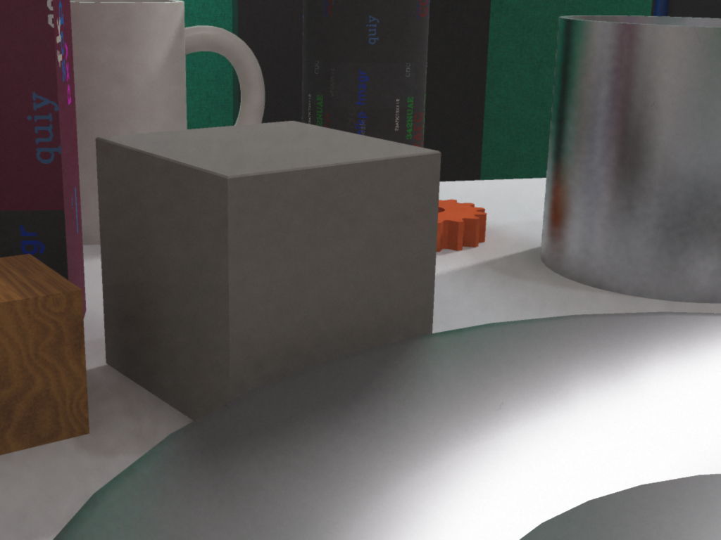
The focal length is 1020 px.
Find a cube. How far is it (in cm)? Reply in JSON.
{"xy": [259, 253], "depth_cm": 20.8}
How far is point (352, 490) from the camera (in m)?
0.175
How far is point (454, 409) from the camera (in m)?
0.205
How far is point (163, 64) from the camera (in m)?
0.369
